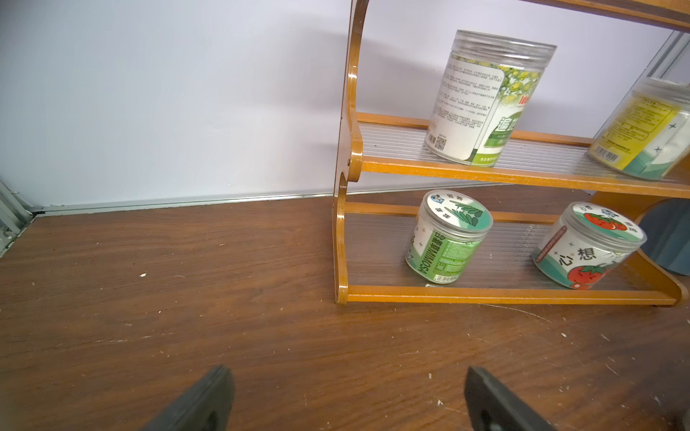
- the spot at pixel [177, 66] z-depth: 12.9 inches
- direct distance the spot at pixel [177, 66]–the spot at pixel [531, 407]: 22.1 inches
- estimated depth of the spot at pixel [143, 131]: 14.1 inches
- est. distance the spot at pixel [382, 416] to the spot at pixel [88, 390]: 10.4 inches
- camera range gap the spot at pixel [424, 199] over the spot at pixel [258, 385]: 2.6 inches
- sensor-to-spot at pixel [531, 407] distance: 9.5 inches
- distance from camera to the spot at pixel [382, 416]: 8.8 inches
